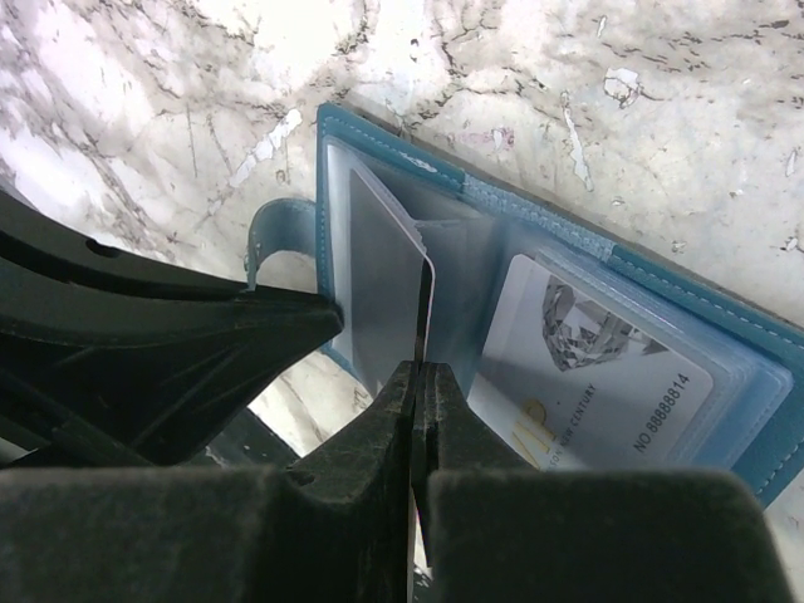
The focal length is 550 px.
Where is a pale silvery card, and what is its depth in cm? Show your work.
Location: (591, 396)
Endpoints: (488, 335), (672, 448)
Apparent size = √((672 − 488)² + (448 − 335)²) = 216 px
Actual size ≈ 5.1 cm
Distance from the camera = focal length × actual size ÷ apparent size = 550 × 5.1 ÷ 216 = 13.0 cm
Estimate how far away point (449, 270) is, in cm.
14.5
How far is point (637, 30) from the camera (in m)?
0.113
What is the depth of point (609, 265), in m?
0.126
